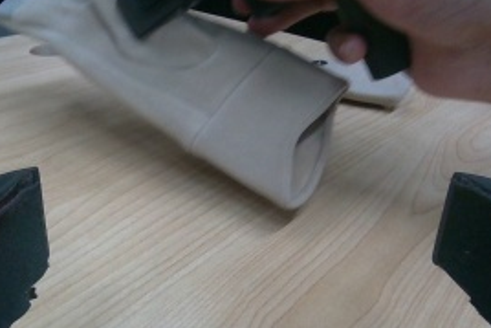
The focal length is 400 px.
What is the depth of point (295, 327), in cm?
15.0
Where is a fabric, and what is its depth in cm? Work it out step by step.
Position in the image: (226, 92)
Opposite edges: (145, 117), (202, 20)
Span in the image = √((202 − 145)² + (117 − 20)²) = 113 px
Physical span ≈ 6.1 cm
Distance = focal length × physical span ÷ span in the image = 400 × 6.1 ÷ 113 = 21.6 cm
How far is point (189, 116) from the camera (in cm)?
21.4
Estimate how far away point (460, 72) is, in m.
0.165
